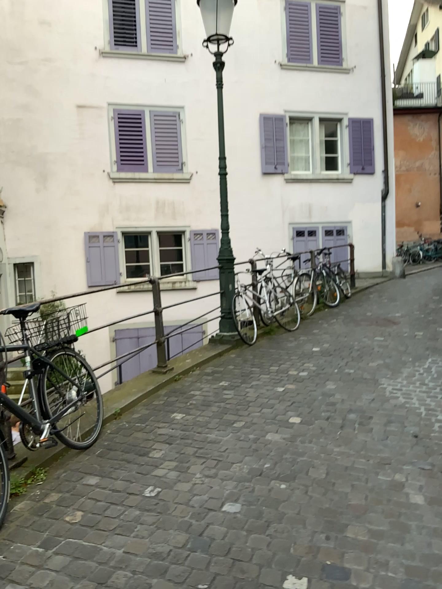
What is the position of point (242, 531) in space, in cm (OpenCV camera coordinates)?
(9, 112, 232)

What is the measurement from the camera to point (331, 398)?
4047 millimetres

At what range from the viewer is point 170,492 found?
106 inches

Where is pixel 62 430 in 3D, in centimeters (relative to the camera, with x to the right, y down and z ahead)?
(-111, 96, 344)

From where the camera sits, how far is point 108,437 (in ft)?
11.2

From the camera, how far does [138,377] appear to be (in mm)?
4844

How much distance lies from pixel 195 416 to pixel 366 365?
76.3 inches

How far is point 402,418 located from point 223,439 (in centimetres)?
132

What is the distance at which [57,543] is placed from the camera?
229 centimetres

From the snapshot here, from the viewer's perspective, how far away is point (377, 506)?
2.50 m

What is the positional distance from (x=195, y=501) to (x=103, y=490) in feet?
1.75

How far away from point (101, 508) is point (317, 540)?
1.10 meters

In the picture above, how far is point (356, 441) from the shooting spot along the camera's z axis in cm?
323

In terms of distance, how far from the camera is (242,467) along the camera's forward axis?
2951 millimetres

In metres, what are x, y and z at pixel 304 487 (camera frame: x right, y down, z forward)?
(0.45, 1.07, 2.69)

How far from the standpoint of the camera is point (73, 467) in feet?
9.80
